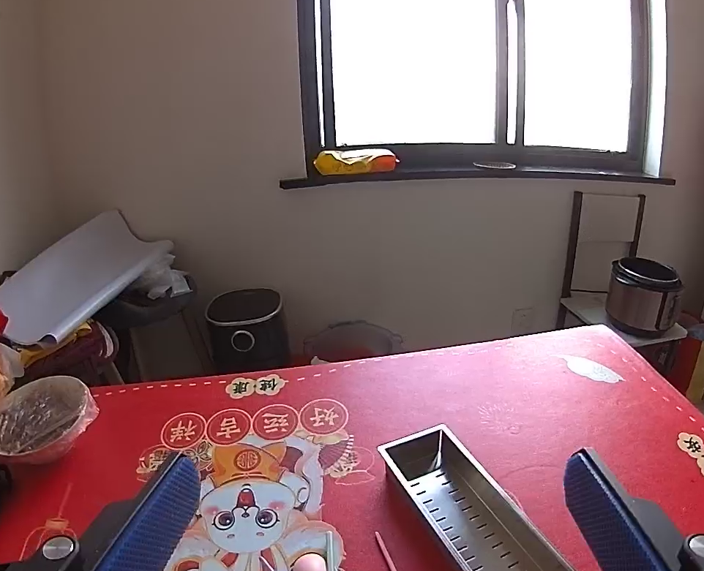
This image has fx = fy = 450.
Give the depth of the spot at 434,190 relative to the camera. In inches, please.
55.3 inches
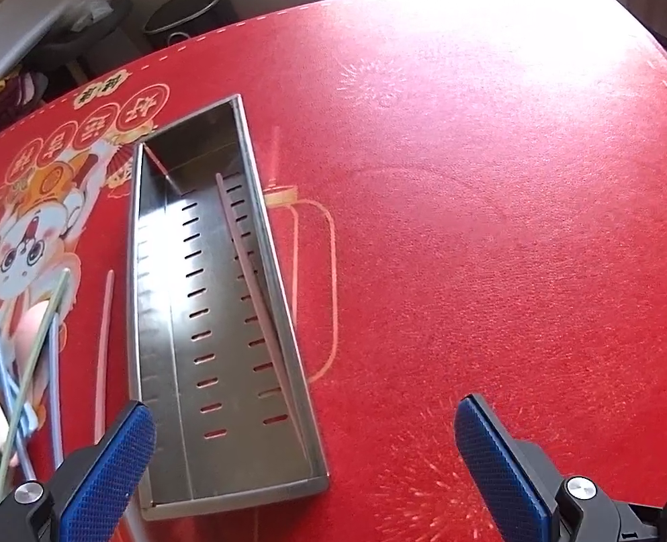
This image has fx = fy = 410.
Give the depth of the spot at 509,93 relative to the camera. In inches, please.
11.6 inches
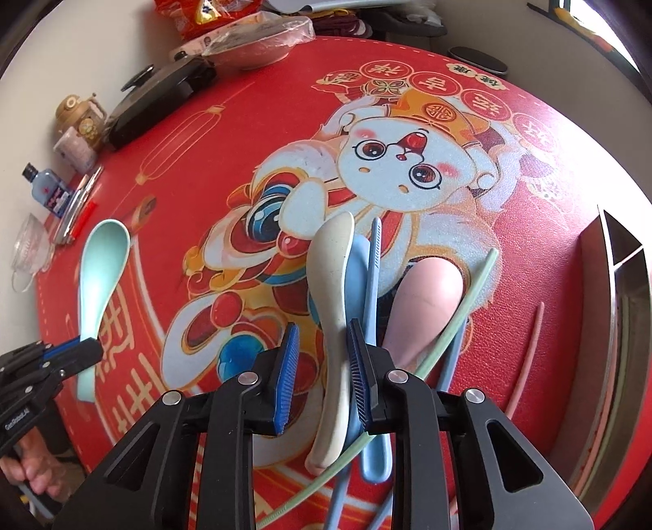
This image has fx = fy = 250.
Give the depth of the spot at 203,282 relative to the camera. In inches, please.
6.8 inches
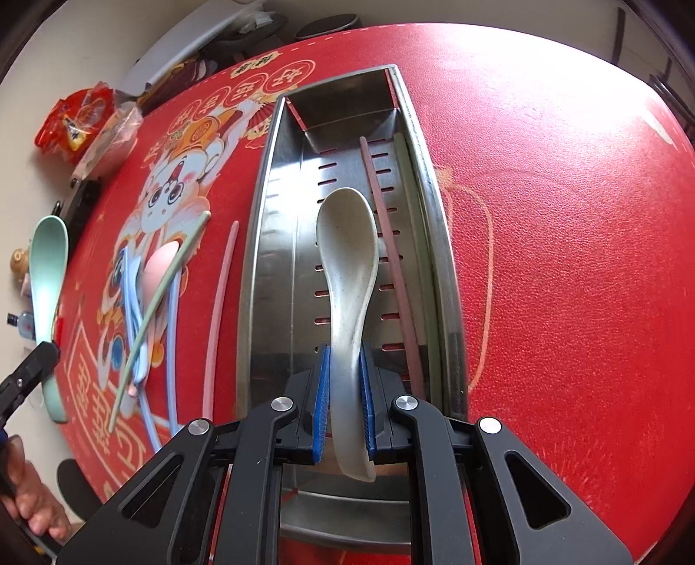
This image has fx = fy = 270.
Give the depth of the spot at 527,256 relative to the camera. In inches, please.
4.8 inches
